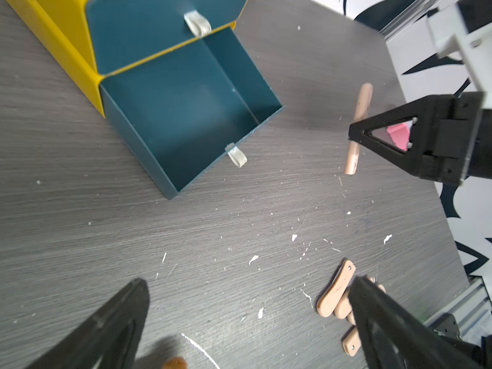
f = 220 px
Input: How far apart sideways are the gripper tips and the drawer at <187, 103>, and in what direction? Round it. Don't use digits.
Output: Left: eight centimetres
Input: What's the z-distance of the drawer at <187, 103> from the camera? Round it. Don't use digits.
Output: Thirty centimetres
Input: on the wrist cam picture how far up or down is the drawer at <187, 103> from where the fingers aim
Round it. Don't use digits.
Output: Up: three centimetres
